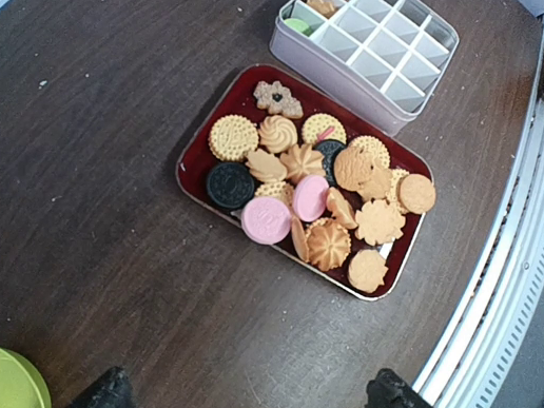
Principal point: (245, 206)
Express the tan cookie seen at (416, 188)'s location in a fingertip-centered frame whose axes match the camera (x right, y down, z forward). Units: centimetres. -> (17.6, -7.3, 24.6)
